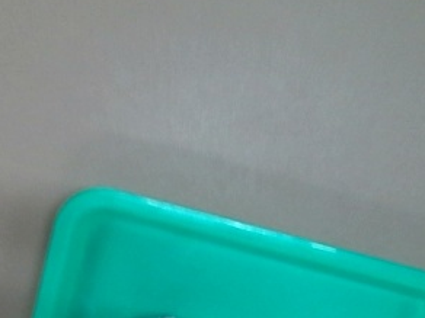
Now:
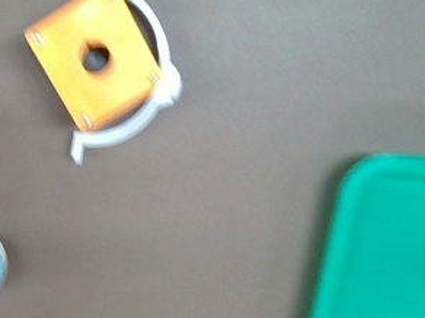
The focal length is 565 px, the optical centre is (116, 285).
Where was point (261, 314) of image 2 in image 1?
out of view
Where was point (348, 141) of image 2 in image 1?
[83, 172]
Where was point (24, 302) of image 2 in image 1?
out of view
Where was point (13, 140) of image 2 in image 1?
out of view
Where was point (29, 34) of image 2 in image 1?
out of view
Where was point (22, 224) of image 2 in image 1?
out of view
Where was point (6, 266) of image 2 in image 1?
out of view
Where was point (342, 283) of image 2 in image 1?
out of view
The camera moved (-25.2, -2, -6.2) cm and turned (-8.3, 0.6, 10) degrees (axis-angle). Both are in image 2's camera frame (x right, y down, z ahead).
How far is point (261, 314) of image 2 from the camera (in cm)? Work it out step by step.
Same point in image 1: out of view, so can't triangulate
Estimated depth ≈ 54.5 cm
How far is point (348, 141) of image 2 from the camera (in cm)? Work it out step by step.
Same point in image 1: (83, 172)
Lens distortion: small
With the camera's turn undone = (83, 172) rotated by (8.3, -0.6, -10) degrees = (48, 92)
Shift in x = 48 - 348 = -300 px
Pixels from centre = 48 - 116 = -68 px
Depth = (focal length × move right - pixels from centre × move ahead) / shift = (565 × (-25.2) - (-68) × (-6.2)) / (-300) = (-14238 - 421.6) / (-300) = -14659.6 / (-300) = 48.9 cm
